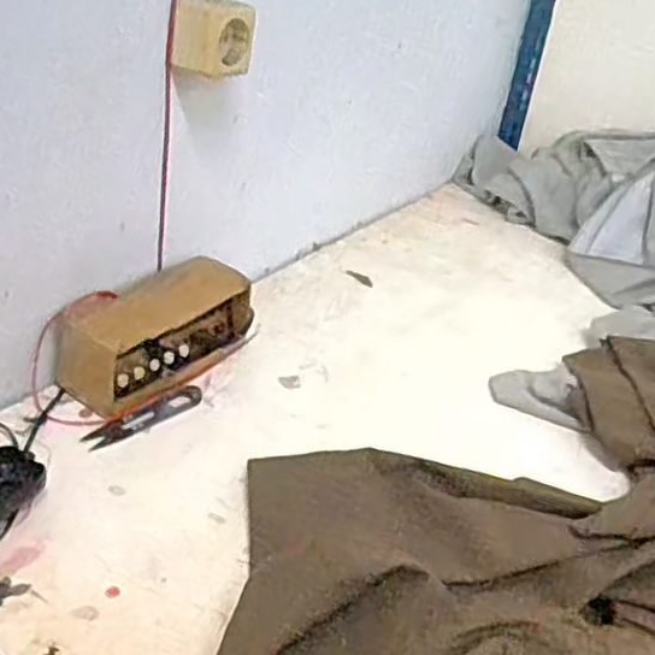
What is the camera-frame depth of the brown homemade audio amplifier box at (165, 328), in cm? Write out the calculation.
Edges: (54, 382), (251, 290)
Actual span across the view ≈ 20.2 cm
Span in the image = sqrt((251 - 54)^2 + (382 - 290)^2) = 217 px
Focal length ≈ 790 px
Depth = focal length * actual span / span in the image = 790 * 20.2 / 217 = 73.5 cm
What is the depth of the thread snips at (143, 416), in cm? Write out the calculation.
Edges: (83, 442), (199, 387)
Actual span across the view ≈ 11.3 cm
Span in the image = sqrt((199 - 83)^2 + (442 - 387)^2) = 128 px
Depth = focal length * actual span / span in the image = 790 * 11.3 / 128 = 69.7 cm
